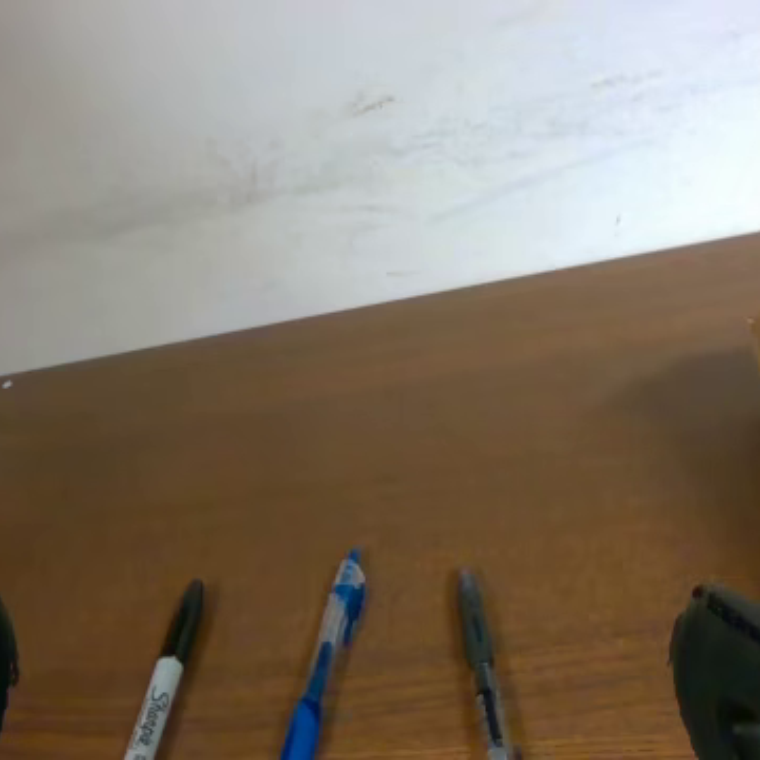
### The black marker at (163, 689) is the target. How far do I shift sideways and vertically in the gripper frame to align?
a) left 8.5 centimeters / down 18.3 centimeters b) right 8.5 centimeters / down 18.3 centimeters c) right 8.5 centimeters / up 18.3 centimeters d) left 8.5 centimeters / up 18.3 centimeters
a

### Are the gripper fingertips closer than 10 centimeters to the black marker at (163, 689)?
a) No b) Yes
a

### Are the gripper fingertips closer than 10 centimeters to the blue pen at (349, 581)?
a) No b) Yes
a

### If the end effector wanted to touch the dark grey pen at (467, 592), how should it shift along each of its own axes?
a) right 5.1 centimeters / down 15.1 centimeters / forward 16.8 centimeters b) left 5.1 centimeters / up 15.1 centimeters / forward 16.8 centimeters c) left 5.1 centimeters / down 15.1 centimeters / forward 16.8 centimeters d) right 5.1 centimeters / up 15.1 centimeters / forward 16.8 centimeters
a

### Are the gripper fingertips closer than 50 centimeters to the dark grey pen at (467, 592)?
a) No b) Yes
b

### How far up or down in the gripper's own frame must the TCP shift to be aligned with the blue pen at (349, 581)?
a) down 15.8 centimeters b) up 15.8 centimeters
a

